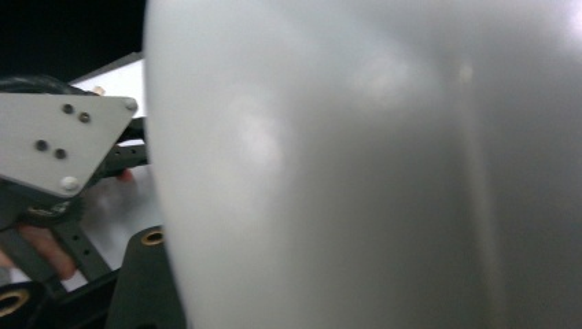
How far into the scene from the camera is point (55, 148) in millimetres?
134

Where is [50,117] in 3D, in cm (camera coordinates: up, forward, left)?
(2.1, 13.5, 10.9)

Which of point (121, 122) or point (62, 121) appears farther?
point (121, 122)

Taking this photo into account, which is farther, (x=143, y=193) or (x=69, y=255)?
(x=143, y=193)

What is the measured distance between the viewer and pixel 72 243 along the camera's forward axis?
0.542ft

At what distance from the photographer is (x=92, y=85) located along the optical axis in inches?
12.67

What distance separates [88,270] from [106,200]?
3.89 inches

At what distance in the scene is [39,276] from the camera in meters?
0.154

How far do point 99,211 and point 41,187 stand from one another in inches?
5.18

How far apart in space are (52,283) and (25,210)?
0.041 meters

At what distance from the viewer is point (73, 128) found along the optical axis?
140 millimetres

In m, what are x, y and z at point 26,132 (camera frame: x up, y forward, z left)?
(0.014, 0.127, 0.113)

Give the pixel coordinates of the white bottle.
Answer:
(357,165)

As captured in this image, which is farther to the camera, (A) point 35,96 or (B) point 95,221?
(B) point 95,221

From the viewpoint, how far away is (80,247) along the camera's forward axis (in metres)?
0.168

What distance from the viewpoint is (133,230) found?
23.6cm

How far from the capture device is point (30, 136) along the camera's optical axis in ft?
0.420
